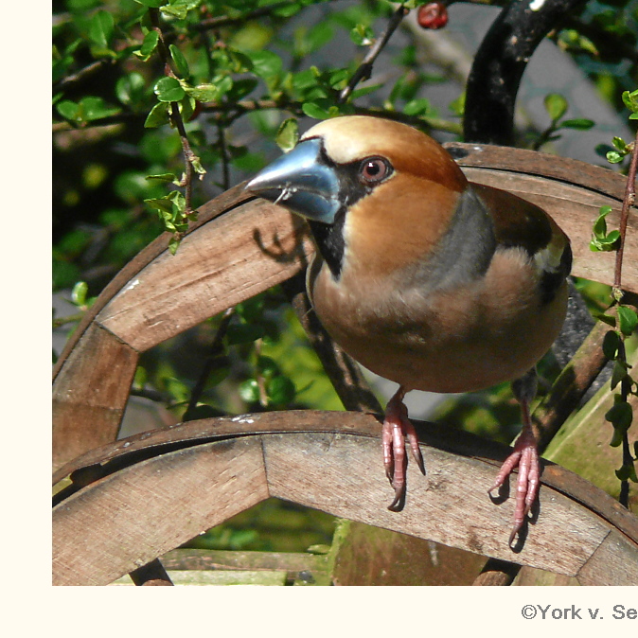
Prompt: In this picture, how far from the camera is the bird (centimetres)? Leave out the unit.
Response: 34.7

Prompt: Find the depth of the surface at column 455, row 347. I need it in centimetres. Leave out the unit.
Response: 35.8

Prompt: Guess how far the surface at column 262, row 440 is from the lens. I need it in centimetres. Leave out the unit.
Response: 37.9

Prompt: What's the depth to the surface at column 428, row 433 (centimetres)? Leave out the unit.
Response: 38.2

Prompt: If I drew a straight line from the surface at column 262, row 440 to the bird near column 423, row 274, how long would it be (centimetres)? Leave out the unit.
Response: 7.7

